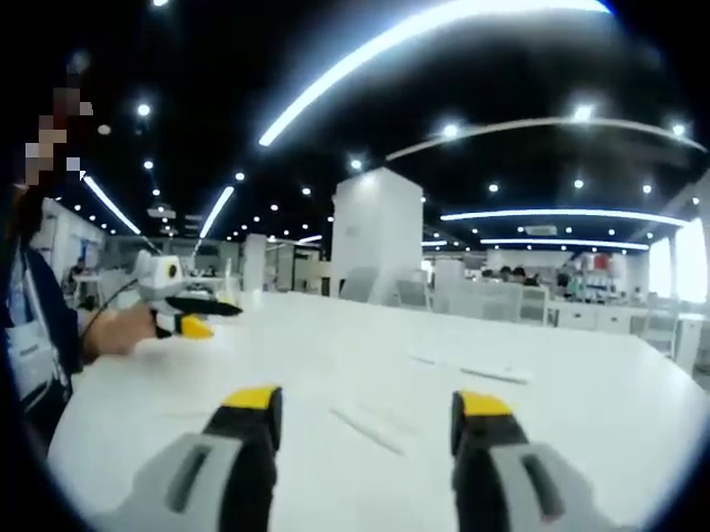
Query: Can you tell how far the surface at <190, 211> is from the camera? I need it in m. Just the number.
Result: 3.699
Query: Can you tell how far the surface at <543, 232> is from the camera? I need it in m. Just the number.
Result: 3.929
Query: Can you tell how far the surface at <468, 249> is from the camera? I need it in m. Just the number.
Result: 4.569
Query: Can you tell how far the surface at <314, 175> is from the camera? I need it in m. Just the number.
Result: 3.223
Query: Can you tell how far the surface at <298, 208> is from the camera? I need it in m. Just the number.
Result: 4.231
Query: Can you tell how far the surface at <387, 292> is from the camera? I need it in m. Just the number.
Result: 2.715
